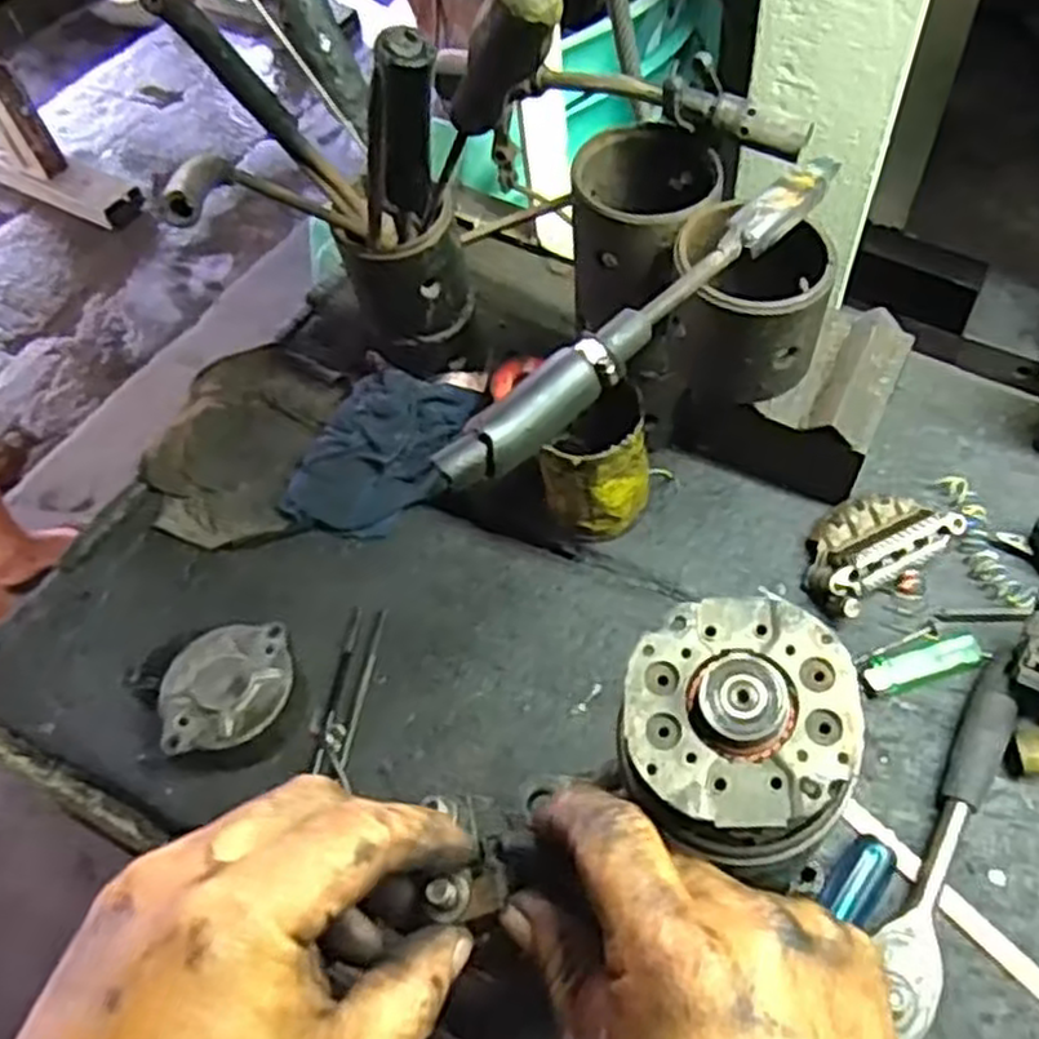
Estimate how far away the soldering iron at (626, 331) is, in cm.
46.4
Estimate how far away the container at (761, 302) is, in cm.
52.7
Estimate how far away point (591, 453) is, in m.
0.596
